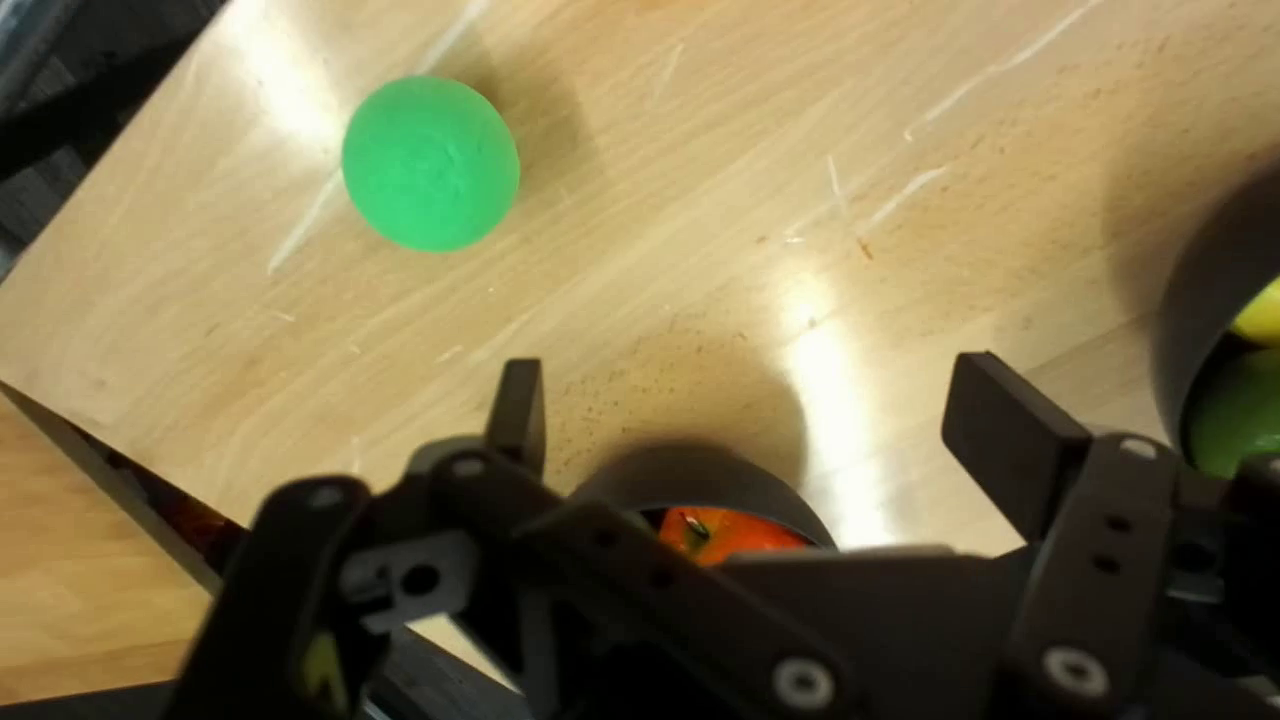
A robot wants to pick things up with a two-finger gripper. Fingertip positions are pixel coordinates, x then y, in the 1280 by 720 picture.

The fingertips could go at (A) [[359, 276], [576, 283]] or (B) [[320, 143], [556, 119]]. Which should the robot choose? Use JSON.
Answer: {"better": "B", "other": "misses"}

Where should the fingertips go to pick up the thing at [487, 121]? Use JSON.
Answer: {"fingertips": [[337, 78], [536, 220]]}

